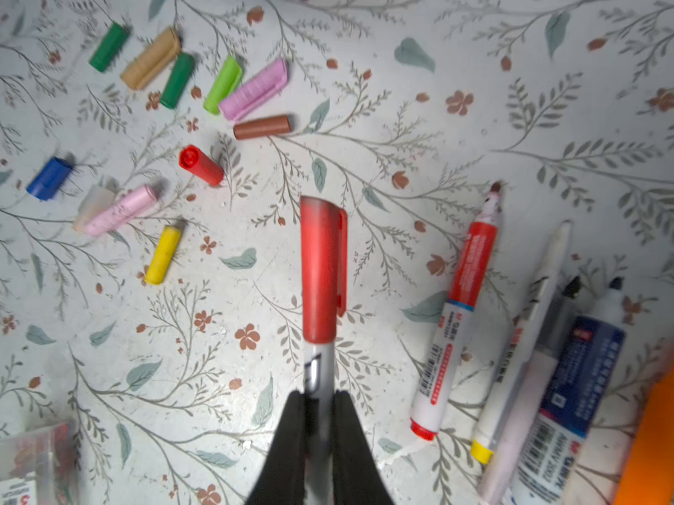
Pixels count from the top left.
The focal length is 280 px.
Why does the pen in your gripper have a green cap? The pen in my gripper has a red cap, not a green one.
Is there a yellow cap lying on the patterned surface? Yes, a small yellow cap is lying on the surface.
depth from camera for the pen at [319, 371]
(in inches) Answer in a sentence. The camera sees the pen at [319, 371] at a depth of 3.3 in.
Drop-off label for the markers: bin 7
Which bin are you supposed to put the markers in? The markers should go in bin 7.
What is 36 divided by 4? It's nine.
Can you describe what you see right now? I see my gripper holding a pen over a pale surface with a leaf and flower pattern, with loose colorful caps on the left and several markers on the right.
